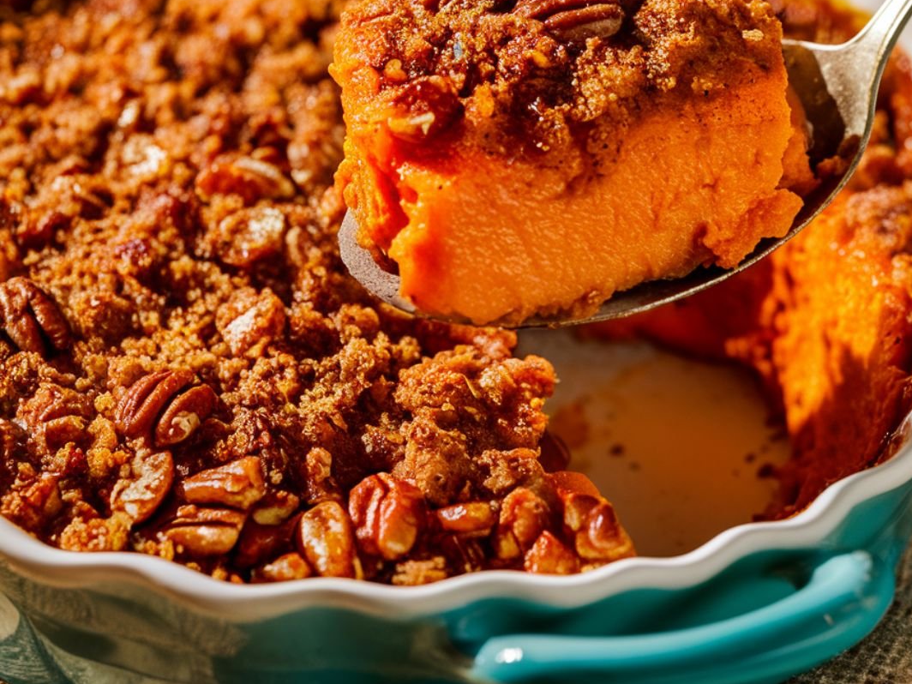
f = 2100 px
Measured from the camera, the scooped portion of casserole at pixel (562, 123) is 38 centimeters away.
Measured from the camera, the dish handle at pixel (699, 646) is 35 centimeters away.
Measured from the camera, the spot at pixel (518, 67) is 39 centimeters away.
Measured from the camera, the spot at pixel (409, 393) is 40 centimeters away.
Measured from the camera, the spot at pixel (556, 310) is 40 centimeters away.
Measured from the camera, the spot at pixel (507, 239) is 39 centimeters away.
